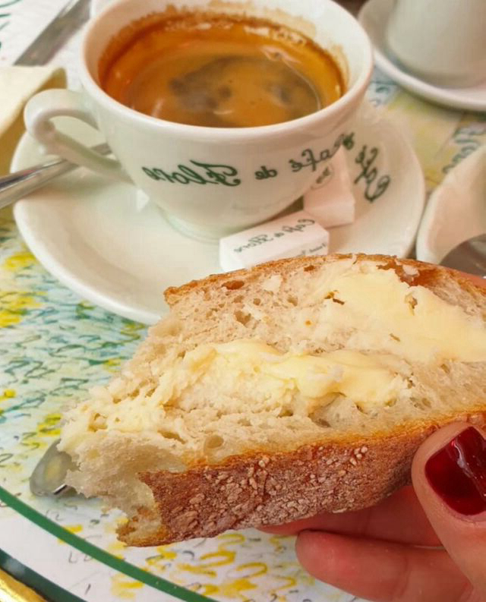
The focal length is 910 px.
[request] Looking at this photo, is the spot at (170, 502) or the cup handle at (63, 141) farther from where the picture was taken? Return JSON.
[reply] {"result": "cup handle at (63, 141)"}
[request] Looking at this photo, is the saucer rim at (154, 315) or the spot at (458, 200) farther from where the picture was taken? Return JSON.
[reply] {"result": "spot at (458, 200)"}
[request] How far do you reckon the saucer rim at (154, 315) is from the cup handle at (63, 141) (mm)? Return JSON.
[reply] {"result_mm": 76}
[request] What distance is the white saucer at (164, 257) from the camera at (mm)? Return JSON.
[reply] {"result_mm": 331}
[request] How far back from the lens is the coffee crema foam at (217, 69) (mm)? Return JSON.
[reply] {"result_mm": 355}
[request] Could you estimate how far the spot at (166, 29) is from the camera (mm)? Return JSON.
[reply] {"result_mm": 355}
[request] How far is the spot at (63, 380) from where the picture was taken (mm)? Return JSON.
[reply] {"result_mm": 309}
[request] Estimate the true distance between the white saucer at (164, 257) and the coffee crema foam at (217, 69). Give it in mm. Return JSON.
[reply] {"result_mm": 80}
